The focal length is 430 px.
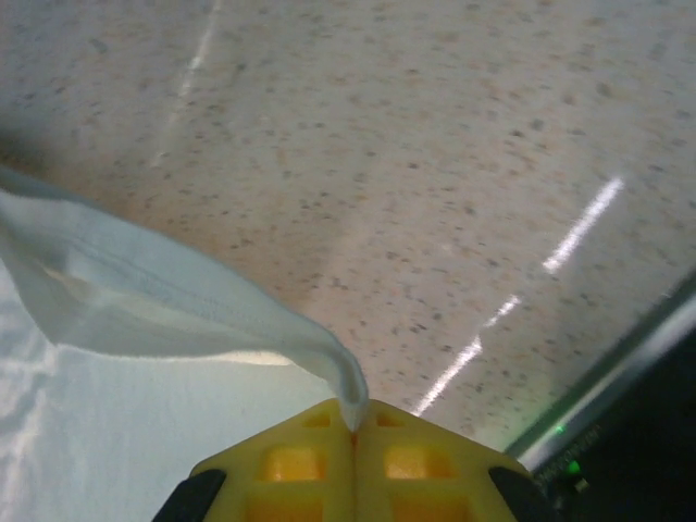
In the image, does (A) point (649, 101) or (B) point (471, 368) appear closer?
(A) point (649, 101)

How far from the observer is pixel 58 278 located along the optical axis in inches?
8.24

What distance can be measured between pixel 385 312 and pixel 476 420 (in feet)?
0.22

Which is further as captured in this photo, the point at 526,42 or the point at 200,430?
the point at 200,430

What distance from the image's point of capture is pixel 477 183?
0.534 feet

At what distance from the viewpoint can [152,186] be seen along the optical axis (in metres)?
0.20

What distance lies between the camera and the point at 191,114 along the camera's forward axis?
180 millimetres

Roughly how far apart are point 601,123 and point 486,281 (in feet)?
0.23

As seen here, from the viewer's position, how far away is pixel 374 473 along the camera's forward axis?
0.06 metres

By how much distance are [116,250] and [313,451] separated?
167mm

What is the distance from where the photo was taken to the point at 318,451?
2.78 inches

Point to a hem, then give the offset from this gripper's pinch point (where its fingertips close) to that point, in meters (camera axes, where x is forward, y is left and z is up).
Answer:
[219, 305], offset (0.097, 0.060, 0.017)

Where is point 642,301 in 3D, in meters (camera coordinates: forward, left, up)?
(0.163, -0.113, -0.014)

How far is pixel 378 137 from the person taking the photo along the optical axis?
16.6 cm

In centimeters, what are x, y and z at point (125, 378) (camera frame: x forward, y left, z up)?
(23.1, 12.3, -6.2)

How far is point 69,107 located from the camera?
7.57 inches

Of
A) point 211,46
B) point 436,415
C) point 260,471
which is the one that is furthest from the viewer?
point 436,415

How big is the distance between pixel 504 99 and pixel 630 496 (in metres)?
0.15
